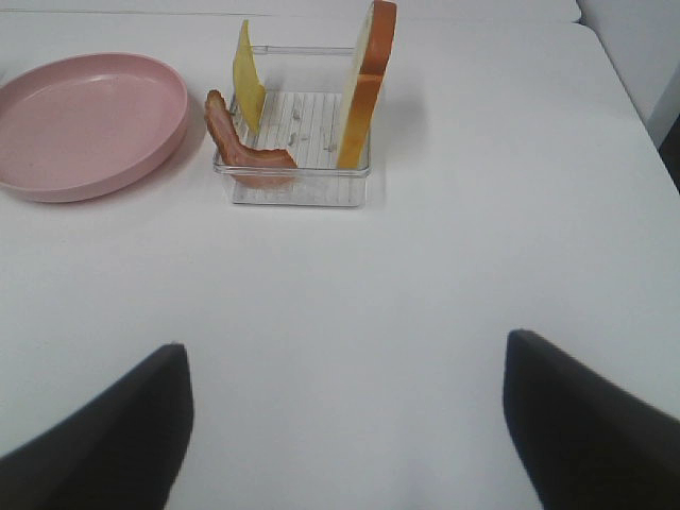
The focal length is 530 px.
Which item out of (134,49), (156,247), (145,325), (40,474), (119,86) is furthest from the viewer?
(134,49)

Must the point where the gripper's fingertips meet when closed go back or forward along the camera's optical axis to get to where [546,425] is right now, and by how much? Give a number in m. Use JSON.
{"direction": "back", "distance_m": 0.020}

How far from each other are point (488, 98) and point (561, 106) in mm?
75

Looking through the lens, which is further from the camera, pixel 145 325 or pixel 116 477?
pixel 145 325

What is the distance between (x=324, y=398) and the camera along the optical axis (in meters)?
0.357

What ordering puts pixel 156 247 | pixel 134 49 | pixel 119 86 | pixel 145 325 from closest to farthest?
pixel 145 325 → pixel 156 247 → pixel 119 86 → pixel 134 49

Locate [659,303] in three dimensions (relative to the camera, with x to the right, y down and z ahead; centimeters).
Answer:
(24.0, 5.1, 40.3)

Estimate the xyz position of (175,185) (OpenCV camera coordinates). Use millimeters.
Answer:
(-151, -46, 491)

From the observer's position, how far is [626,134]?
1.734 feet

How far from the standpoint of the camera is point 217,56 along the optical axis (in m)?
0.623

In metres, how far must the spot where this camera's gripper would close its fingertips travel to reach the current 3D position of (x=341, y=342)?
0.267

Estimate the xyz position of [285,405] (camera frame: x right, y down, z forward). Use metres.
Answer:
(-0.036, 0.113, 0.354)

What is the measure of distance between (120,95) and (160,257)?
23.1 centimetres

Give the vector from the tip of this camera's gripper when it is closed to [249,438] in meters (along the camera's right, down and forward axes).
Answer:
(-0.058, 0.098, 0.221)

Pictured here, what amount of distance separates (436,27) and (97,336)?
0.518 metres

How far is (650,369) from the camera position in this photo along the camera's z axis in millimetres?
369

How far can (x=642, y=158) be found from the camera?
50.6 centimetres

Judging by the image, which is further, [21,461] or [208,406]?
[208,406]

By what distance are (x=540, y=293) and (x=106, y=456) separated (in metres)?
0.380

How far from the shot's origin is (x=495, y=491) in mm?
319

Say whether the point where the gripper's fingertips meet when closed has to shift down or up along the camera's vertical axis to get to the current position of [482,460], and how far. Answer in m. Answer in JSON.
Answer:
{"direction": "down", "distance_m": 0.108}

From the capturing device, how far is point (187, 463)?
331 mm

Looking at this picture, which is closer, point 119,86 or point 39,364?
point 39,364

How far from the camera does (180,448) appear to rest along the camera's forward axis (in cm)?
11.0

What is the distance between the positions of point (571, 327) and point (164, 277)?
0.312 meters

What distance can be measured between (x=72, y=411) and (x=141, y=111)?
1.038ft

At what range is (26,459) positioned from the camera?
0.074m
